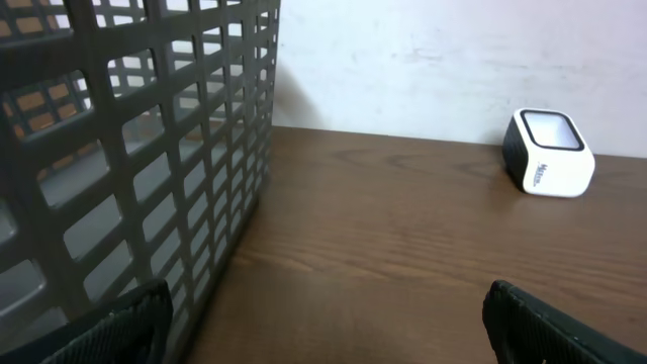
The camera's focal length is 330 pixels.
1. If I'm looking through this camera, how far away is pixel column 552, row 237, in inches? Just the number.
15.1
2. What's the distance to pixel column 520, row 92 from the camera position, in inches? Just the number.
21.9
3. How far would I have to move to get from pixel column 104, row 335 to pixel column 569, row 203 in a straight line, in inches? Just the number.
21.1
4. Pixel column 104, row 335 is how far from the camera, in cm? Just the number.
7.1
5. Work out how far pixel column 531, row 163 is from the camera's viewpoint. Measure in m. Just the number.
0.439
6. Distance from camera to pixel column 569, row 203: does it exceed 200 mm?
yes
